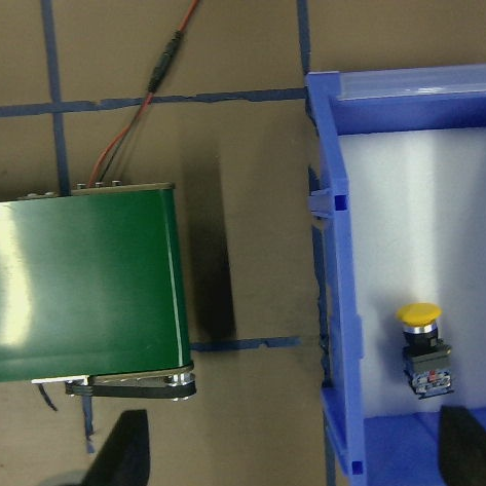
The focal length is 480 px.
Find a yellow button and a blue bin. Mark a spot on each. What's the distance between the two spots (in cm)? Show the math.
Yellow button: pixel (416, 313), depth ≈ 41.4 cm
Blue bin: pixel (384, 452), depth ≈ 39.7 cm
Difference across the image ≈ 11.7 cm
Depth difference = 41.4 − 39.7 = 1.7 cm
Distance = √(difference across the image² + depth difference²) = √(11.7² + 1.7²) = 11.8 cm
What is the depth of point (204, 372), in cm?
47.7
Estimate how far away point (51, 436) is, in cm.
48.2
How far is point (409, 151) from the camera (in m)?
0.426
